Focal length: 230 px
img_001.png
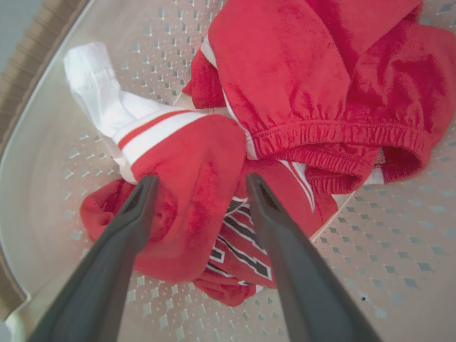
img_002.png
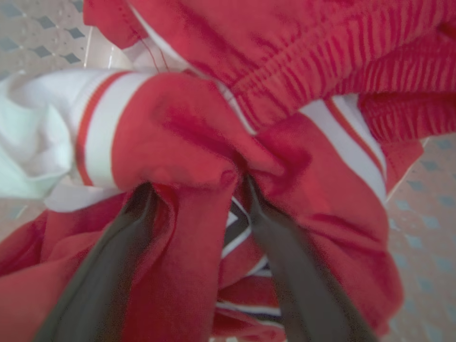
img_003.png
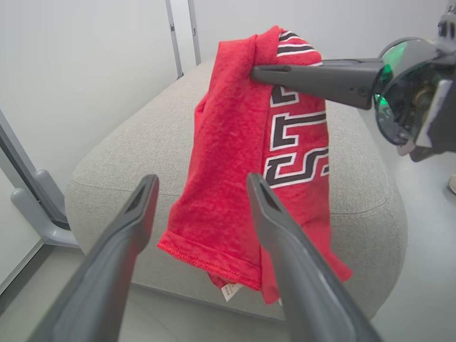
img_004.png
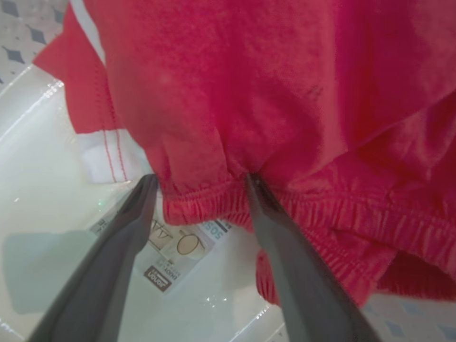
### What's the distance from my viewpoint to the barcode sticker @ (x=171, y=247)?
approx. 128 mm

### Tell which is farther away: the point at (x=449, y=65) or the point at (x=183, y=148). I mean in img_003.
the point at (x=183, y=148)

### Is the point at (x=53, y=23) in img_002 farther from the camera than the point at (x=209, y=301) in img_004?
no

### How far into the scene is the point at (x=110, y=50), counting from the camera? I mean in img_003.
approx. 818 mm

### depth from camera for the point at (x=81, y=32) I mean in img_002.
approx. 120 mm

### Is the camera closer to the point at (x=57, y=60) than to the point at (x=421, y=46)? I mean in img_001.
yes

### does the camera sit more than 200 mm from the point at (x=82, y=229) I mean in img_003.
yes

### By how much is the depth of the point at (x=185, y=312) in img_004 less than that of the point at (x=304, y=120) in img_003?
35 mm

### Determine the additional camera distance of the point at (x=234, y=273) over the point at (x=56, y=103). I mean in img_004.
approx. 28 mm

